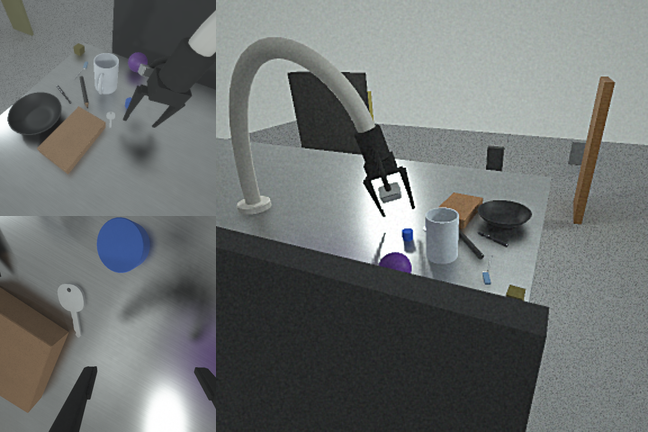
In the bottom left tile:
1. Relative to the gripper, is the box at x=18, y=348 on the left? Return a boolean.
true
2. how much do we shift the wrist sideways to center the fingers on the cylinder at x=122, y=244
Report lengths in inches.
Best guess: 0.6 inches left.
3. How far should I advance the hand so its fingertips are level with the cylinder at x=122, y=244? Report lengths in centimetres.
1.0 centimetres ahead.
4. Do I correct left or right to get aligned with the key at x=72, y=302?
Left.
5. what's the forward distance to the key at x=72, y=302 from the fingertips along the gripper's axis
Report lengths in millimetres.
About 46 millimetres, forward only.
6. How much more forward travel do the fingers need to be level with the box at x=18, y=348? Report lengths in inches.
Roughly 1.6 inches.
